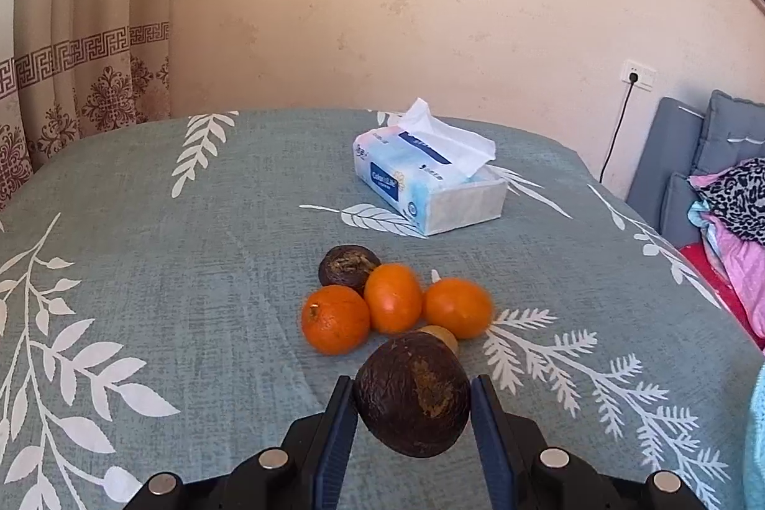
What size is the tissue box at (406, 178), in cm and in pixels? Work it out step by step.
Actual size ~ 14.9 cm
Edge pixels: (354, 155), (495, 218)
Size in pixels = sqrt((495 - 354)**2 + (218 - 155)**2) = 154 px
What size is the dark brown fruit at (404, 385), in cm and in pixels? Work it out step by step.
Actual size ~ 3.9 cm
Edge pixels: (372, 353), (457, 438)
Size in pixels = sqrt((457 - 372)**2 + (438 - 353)**2) = 120 px
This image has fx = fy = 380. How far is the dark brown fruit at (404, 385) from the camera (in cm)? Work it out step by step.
Depth = focal length * actual size / size in pixels = 380 * 3.9 / 120 = 12.3 cm
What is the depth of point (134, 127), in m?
0.367
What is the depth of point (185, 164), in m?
0.338
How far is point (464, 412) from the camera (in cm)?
11.8
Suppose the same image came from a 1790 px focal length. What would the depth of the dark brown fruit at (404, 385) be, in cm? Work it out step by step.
Depth = focal length * actual size / size in pixels = 1790 * 3.9 / 120 = 58.2 cm
